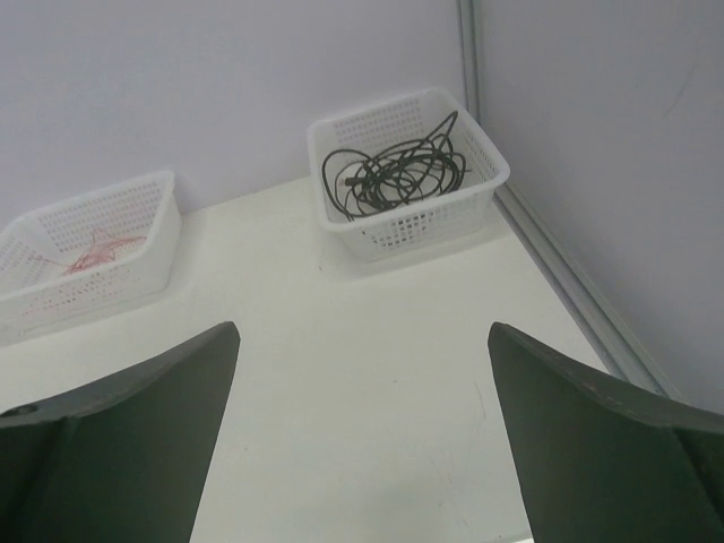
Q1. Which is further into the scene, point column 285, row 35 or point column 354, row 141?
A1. Point column 354, row 141

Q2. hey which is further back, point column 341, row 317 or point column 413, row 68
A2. Point column 413, row 68

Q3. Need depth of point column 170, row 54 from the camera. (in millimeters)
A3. 717 millimetres

